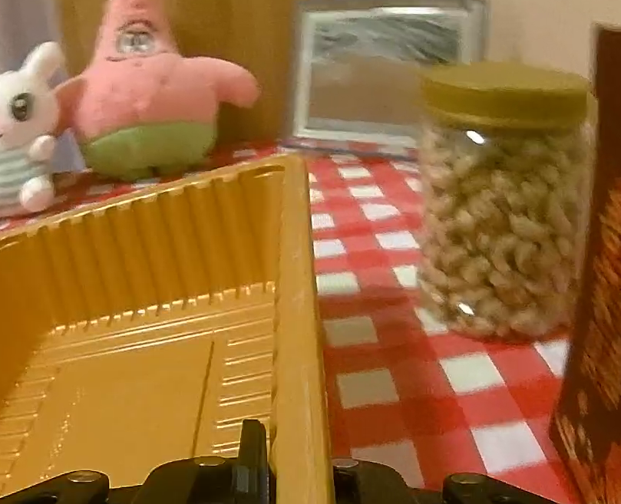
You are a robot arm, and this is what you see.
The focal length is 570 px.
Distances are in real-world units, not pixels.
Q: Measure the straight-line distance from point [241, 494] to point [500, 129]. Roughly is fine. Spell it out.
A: Twenty-two centimetres.
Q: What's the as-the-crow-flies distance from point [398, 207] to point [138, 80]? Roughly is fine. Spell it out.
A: Twenty-nine centimetres.
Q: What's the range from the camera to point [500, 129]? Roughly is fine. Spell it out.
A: Twenty-five centimetres.
